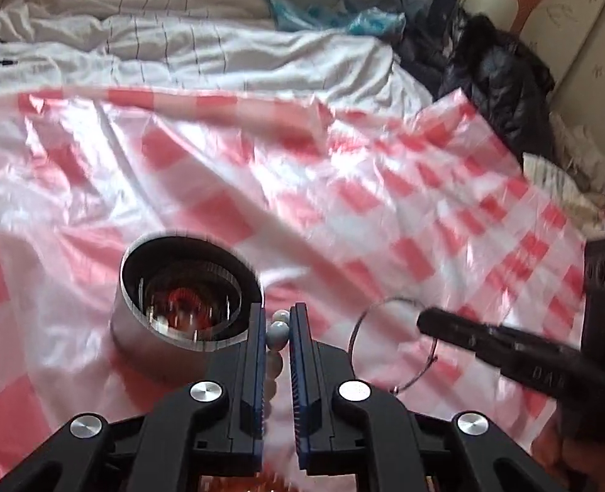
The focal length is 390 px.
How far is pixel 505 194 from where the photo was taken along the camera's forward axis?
71.1 cm

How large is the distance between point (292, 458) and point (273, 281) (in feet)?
0.497

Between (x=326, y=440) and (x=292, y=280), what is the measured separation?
0.265 m

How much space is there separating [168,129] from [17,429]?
34.0 cm

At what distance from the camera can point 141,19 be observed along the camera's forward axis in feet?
1.990

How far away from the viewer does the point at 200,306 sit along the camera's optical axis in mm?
257

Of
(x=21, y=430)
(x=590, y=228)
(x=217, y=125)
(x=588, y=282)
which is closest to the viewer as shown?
(x=21, y=430)

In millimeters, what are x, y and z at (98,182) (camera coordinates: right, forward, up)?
(-186, 317, 56)

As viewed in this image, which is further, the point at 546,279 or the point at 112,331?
the point at 546,279

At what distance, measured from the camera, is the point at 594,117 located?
3.907 ft

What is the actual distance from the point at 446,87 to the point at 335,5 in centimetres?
61.1

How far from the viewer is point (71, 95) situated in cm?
36.1

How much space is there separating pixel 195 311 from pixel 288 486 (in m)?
0.133

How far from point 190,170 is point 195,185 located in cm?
1.9

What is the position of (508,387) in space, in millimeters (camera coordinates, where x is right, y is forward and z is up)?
(214, 342, -148)

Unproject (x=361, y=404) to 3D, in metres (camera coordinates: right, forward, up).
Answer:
(0.013, 0.078, -0.034)

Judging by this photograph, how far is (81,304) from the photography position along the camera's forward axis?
9.03 inches

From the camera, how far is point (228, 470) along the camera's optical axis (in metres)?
0.070

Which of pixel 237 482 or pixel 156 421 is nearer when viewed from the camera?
pixel 156 421

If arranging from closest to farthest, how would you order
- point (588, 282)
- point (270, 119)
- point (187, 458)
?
1. point (187, 458)
2. point (588, 282)
3. point (270, 119)

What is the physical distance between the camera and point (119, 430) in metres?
0.070

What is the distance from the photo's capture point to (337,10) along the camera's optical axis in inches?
47.62

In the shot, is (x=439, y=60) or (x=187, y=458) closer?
(x=187, y=458)
